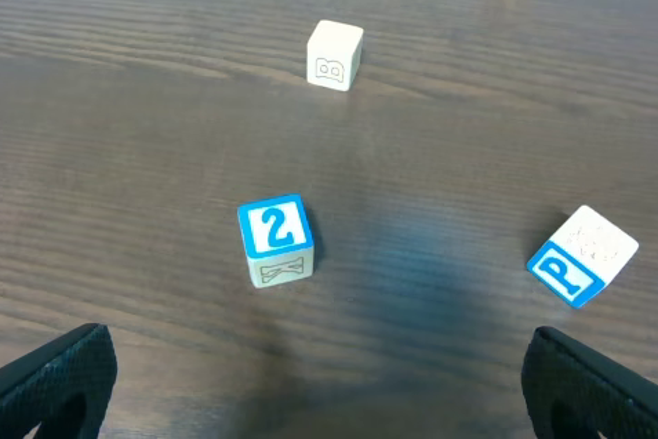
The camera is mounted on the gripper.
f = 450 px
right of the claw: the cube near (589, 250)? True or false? true
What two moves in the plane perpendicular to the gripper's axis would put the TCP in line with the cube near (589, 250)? right by 0.124 m; down by 0.040 m
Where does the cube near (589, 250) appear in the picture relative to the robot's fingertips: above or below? above
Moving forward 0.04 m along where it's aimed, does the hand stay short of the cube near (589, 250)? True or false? true
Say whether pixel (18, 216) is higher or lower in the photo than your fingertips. higher
